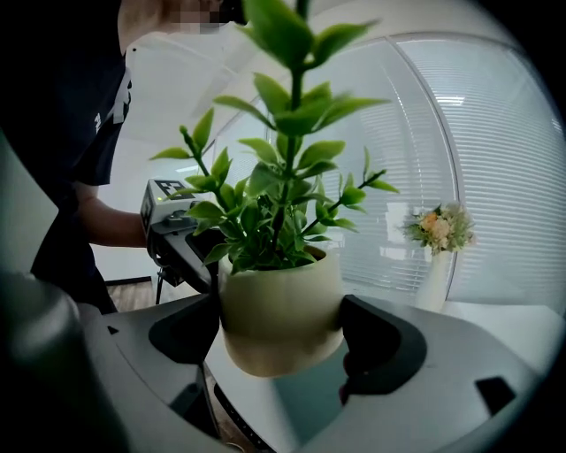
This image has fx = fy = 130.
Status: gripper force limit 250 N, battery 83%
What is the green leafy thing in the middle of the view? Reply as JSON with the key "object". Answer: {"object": "potted plant"}
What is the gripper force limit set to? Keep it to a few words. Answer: 250 N
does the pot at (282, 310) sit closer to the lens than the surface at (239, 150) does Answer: Yes
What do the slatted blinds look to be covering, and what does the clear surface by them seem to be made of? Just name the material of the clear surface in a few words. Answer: Probably glass
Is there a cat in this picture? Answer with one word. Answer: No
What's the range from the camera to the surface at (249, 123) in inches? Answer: 43.9
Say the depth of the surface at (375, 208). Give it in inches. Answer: 20.9
